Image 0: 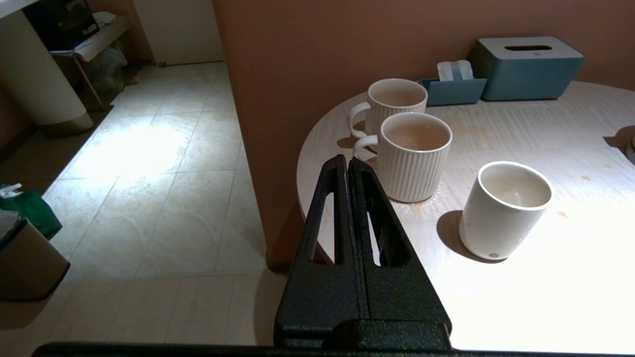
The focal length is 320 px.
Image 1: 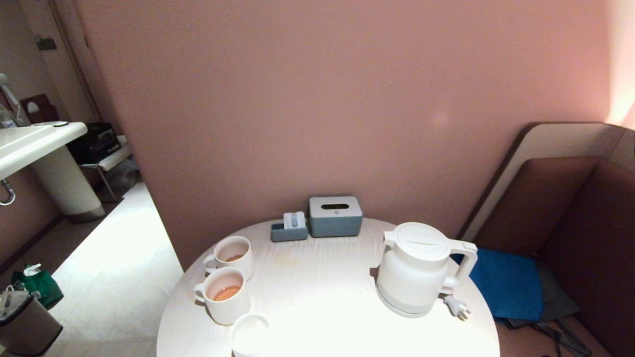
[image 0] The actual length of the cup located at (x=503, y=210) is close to 5 in.
